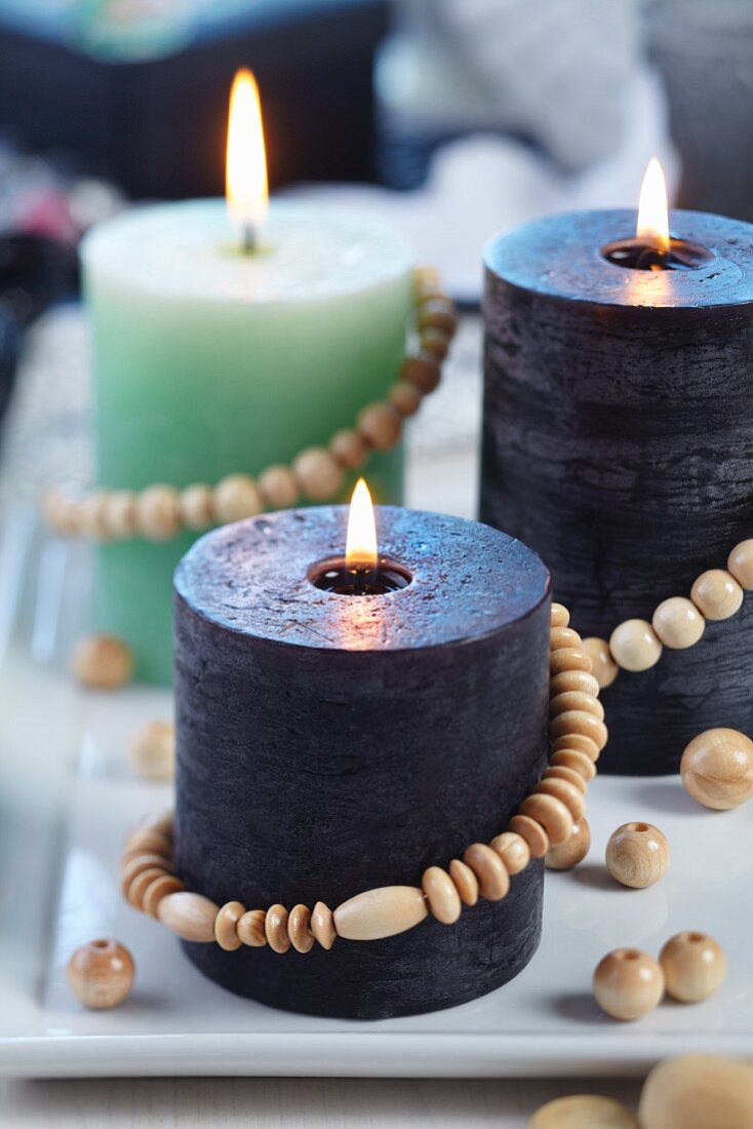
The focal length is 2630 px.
Longest side of the beige bead seen at (381,912) — how long in centimetres? Tell me briefly.
Maybe 1.6 cm.
dist the green pillar candle seen at (231,365) to the wooden bead necklace seen at (273,480) in centimetres? Answer in a sentence.
My estimate is 2.8 cm.
Distance between the beige bead seen at (381,912) and the strand of wooden beads seen at (436,882) please
Answer in centimetres. Tell me briefly.
1.1 cm
Does the black textured candle seen at (360,746) have a width larger than 9 cm? (Y/N)
N
How wide is the beige bead seen at (381,912) from the gripper's point of view in centimetres? Tell me briefly.
Just about 0.8 cm.
